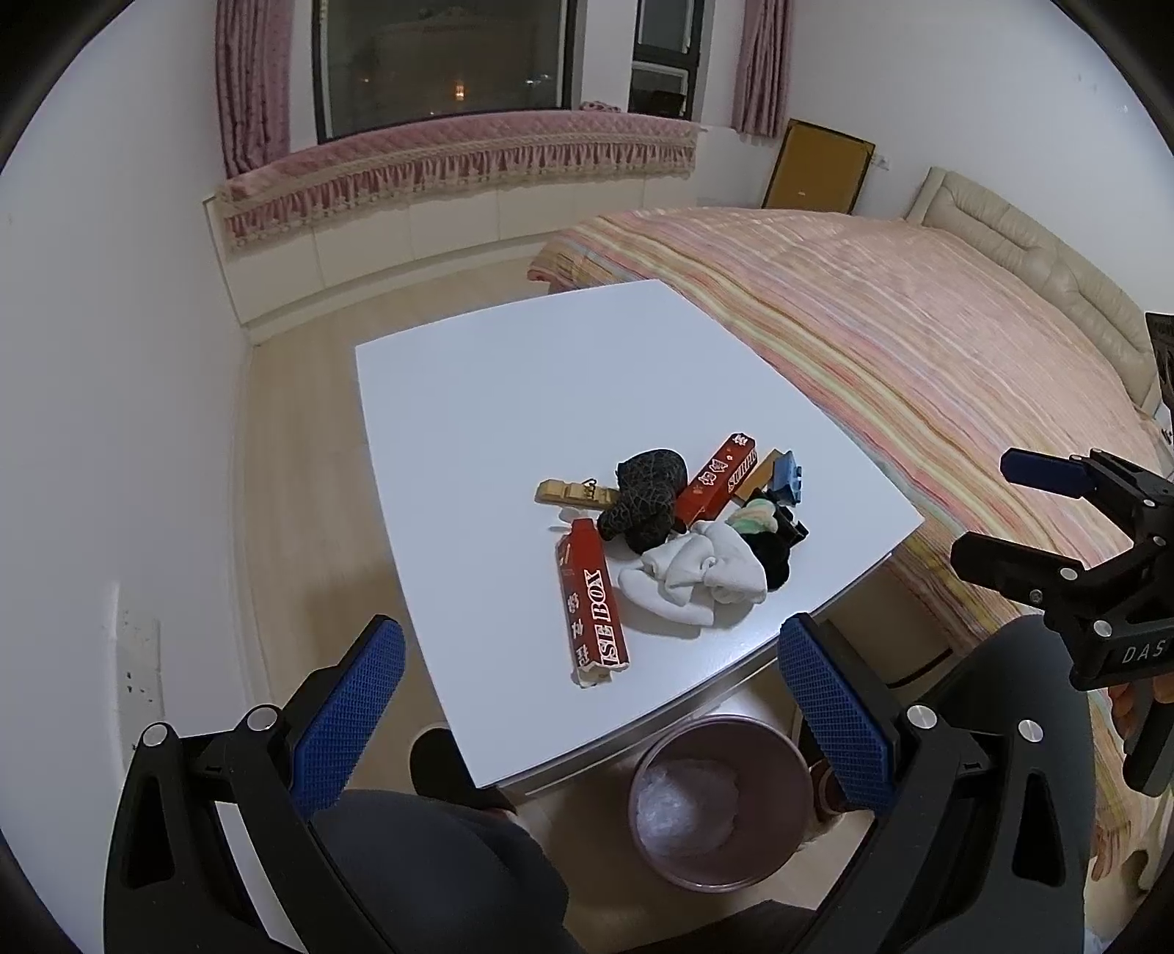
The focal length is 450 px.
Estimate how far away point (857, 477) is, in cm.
29.8
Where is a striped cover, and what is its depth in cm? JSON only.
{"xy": [943, 365], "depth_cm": 57.6}
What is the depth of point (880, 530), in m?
0.27
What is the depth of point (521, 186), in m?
1.35
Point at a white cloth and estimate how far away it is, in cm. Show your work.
Pixel: (706, 564)
Endpoints: (647, 609), (750, 549)
Apparent span = sqrt((750 - 647)^2 + (609 - 549)^2) = 119 px
True span ≈ 6.0 cm
Depth = focal length * true span / apparent span = 450 * 6.0 / 119 = 22.7 cm
